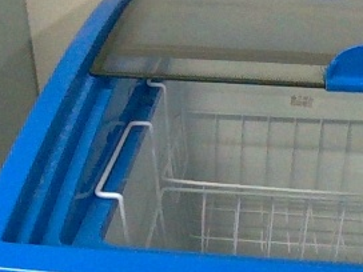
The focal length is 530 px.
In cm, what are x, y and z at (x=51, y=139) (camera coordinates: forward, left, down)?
(37.1, 8.9, 0.3)

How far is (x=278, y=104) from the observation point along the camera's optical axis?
75.7 centimetres

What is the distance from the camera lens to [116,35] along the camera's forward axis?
526mm

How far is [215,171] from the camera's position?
2.655ft

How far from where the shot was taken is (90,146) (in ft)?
1.285

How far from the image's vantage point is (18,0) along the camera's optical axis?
2.761ft

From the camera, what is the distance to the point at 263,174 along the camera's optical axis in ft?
2.644

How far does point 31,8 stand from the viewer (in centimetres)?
87.1

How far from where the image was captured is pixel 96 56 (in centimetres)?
47.6

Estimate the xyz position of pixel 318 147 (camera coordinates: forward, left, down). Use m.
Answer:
(0.779, -0.201, 0.017)

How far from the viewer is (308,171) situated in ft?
2.613

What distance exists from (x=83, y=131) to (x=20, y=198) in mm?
96

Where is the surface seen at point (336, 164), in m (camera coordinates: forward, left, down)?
(0.788, -0.233, 0.043)
